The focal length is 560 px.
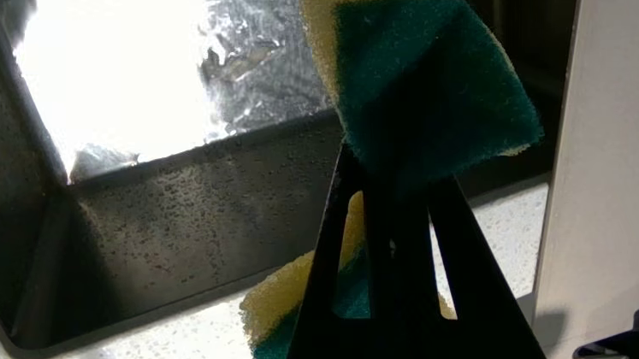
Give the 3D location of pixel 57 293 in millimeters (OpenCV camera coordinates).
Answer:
(-184, 80, 393)

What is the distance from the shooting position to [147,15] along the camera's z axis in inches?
18.88

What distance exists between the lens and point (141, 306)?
367 mm

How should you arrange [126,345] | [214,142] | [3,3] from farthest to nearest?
[214,142], [3,3], [126,345]

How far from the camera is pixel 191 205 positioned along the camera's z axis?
0.471m

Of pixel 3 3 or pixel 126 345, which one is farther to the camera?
pixel 3 3

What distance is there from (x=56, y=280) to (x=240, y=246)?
134 millimetres

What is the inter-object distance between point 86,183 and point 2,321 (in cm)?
19.7

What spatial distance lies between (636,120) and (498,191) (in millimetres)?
120

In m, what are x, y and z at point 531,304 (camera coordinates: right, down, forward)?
(0.177, 0.105, 0.459)

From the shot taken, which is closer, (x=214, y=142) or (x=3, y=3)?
(x=3, y=3)

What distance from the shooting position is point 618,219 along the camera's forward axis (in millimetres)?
447

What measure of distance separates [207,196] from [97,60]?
150mm

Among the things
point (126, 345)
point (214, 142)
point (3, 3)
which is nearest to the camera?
point (126, 345)

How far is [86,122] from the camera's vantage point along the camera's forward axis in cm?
49.3

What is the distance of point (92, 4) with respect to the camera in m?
0.462

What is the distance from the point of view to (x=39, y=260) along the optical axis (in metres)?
0.416

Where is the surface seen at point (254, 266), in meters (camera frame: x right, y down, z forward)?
(-0.045, 0.060, 0.386)

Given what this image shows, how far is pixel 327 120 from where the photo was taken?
0.564m

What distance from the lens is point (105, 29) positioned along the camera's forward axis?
0.472m

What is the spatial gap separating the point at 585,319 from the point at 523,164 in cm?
16.4

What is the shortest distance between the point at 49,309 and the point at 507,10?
0.509m

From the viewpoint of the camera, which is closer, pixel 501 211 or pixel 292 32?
pixel 501 211
